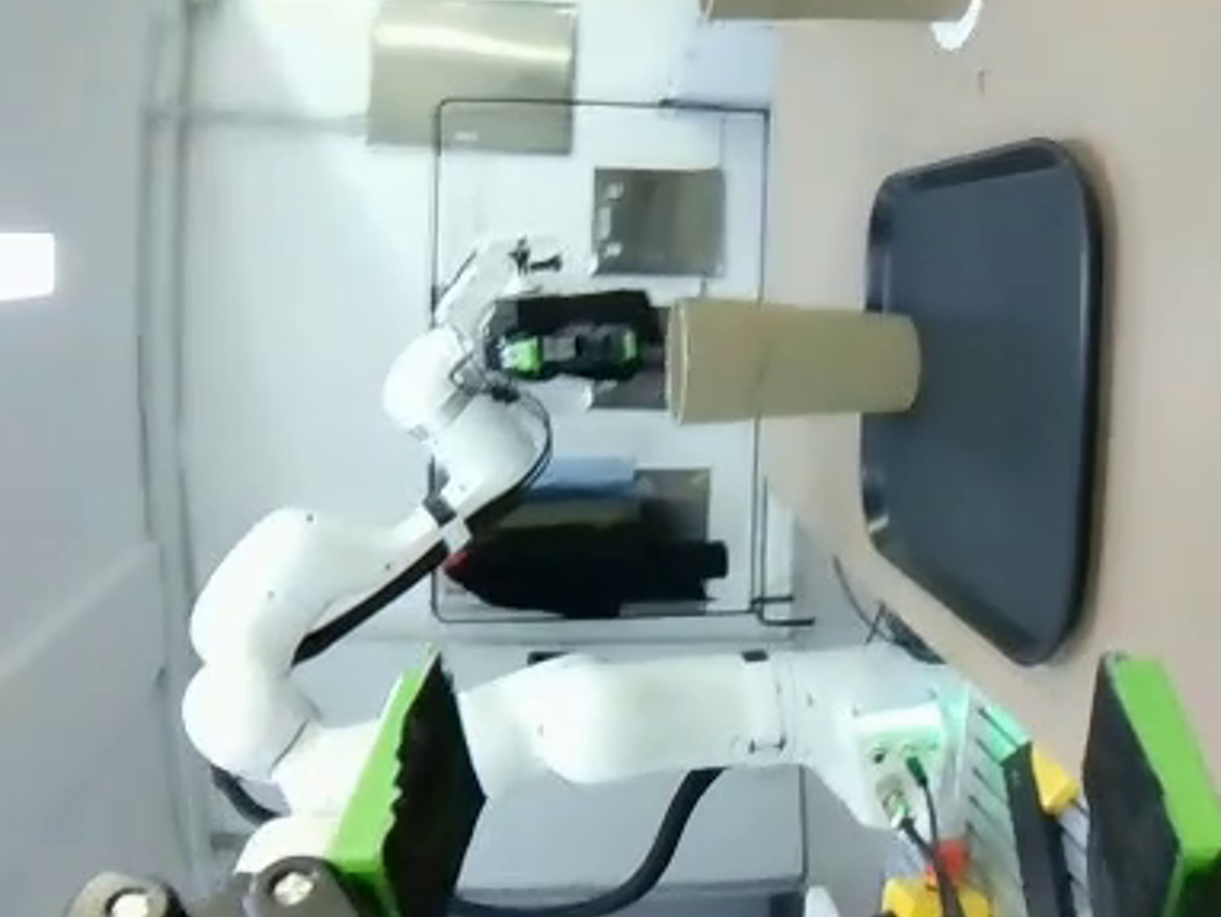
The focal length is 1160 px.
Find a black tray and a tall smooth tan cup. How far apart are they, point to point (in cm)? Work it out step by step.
Black tray: pixel (986, 241), depth ≈ 64.1 cm
Tall smooth tan cup: pixel (743, 359), depth ≈ 71.6 cm
Difference across the image ≈ 15.3 cm
Depth difference = 71.6 − 64.1 = 7.5 cm
Straight-line distance = √(difference across the image² + depth difference²) = √(15.3² + 7.5²) = 17.0 cm
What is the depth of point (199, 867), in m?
4.00
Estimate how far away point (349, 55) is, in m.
4.18
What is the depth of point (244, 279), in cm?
408.4
